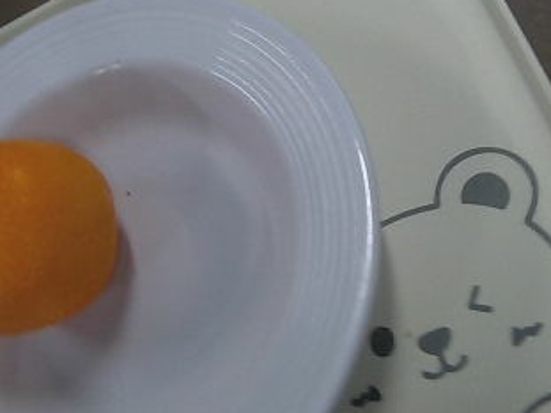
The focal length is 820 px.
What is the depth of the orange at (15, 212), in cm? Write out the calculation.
Actual span ≈ 6.4 cm
Endpoints: (15, 140), (15, 332)
Span in the image = 332 - 140 = 192 px
Depth = focal length * actual span / span in the image = 820 * 6.4 / 192 = 27.3 cm
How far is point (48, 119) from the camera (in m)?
0.323
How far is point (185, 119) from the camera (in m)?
0.313
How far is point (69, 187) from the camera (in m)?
0.278
